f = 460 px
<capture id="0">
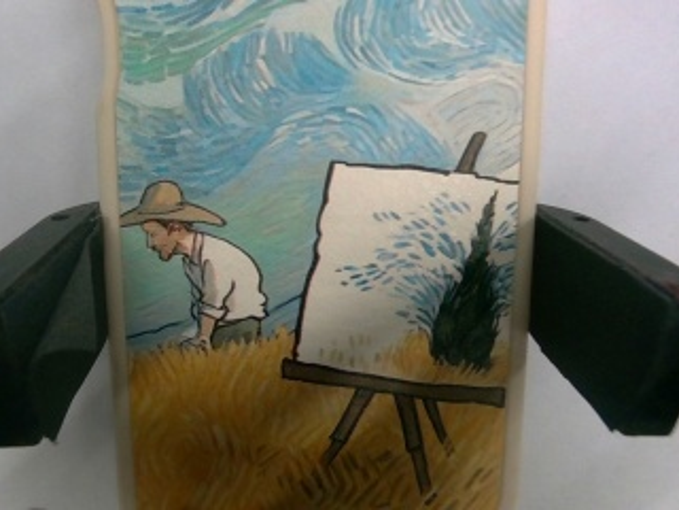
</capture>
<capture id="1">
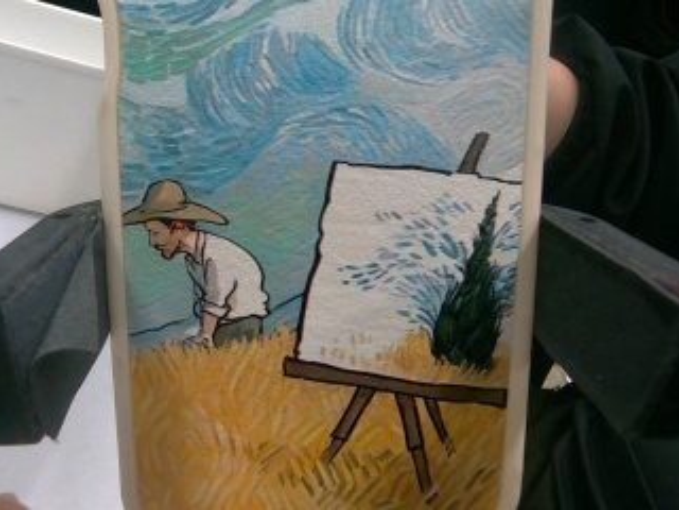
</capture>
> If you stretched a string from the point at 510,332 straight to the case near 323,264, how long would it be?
The distance is about 3.6 cm.
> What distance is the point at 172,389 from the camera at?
7.9 cm from the camera.
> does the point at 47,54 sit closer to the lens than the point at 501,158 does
no
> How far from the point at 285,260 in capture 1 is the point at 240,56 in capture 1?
Roughly 3.4 cm in a straight line.
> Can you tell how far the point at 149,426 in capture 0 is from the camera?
It's 7.5 cm away.
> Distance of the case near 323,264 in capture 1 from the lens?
It's 7.9 cm away.
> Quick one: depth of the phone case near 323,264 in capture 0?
It's roughly 8.0 cm from the lens.
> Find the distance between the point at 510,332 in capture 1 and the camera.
Approximately 8.5 cm.
